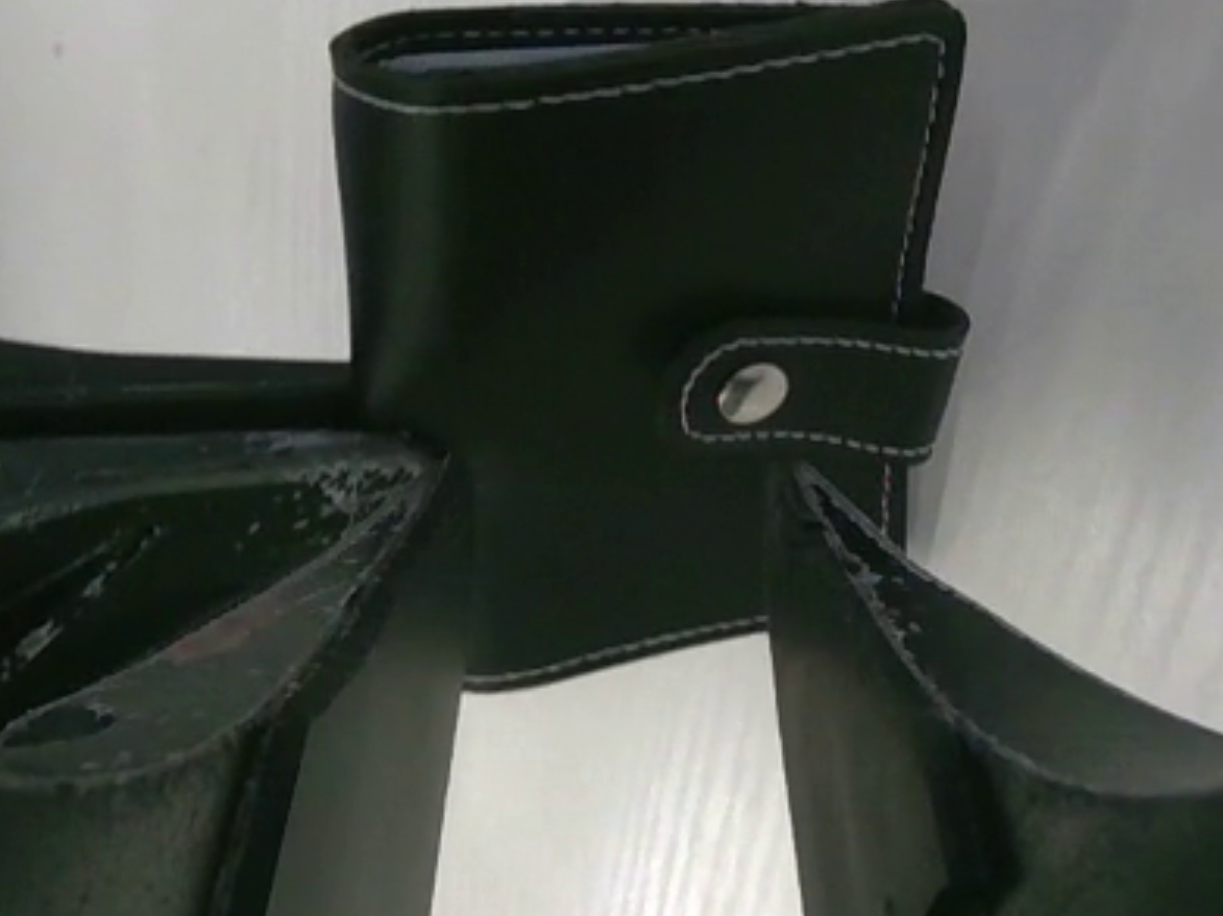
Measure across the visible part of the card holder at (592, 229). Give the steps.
Actual size ≈ 8.2 cm
Edges: (351, 352), (964, 336)
Size in the image = √((964 − 351)² + (352 − 336)²) = 613 px
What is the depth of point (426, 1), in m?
0.235
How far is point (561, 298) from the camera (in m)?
0.149
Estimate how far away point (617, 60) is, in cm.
13.5
